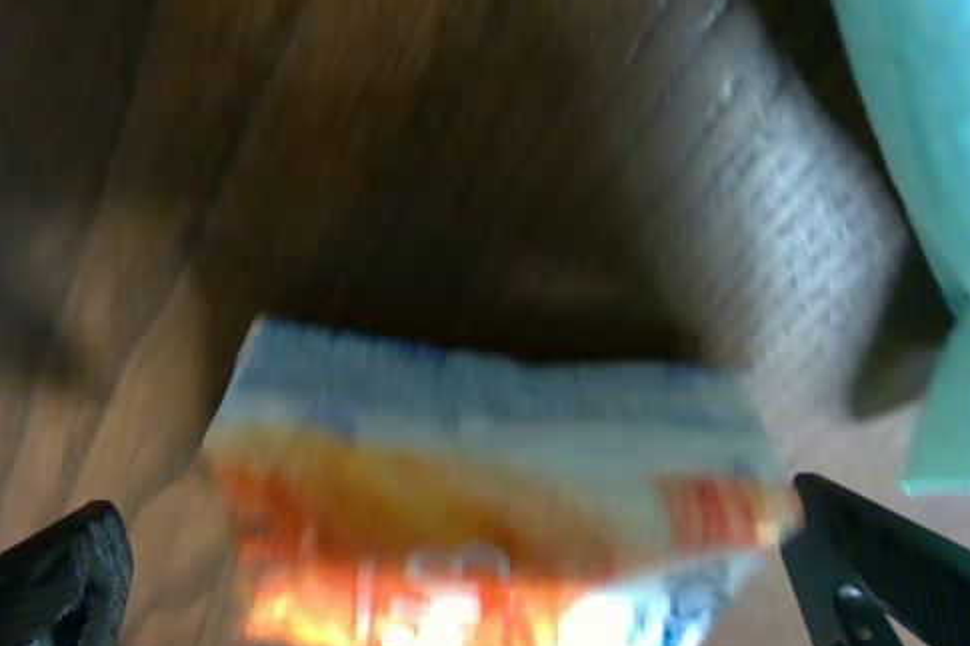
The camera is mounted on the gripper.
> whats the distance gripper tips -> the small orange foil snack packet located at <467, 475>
about 1.8 centimetres
